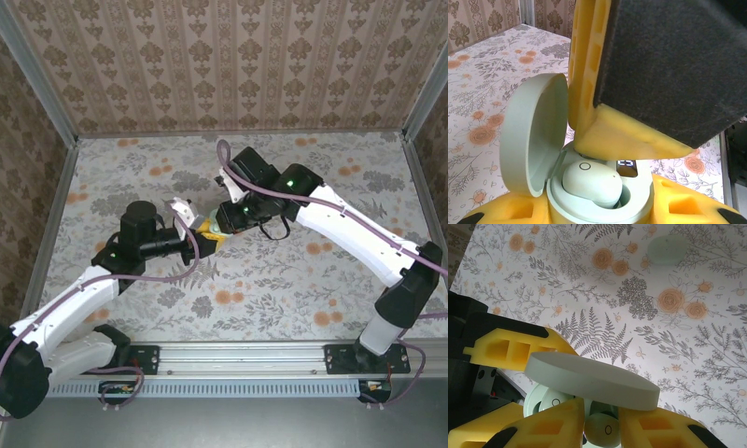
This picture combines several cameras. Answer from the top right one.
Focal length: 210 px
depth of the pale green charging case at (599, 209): 63 millimetres
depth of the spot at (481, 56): 561 millimetres
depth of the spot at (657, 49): 44 millimetres
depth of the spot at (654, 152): 63 millimetres
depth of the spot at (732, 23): 43 millimetres
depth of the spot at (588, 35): 83 millimetres
